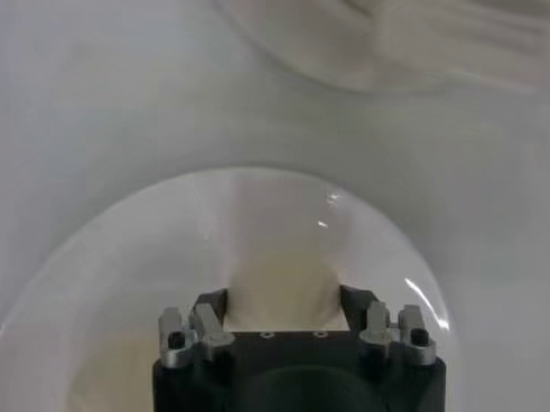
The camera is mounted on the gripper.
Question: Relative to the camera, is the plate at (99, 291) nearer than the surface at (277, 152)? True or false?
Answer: True.

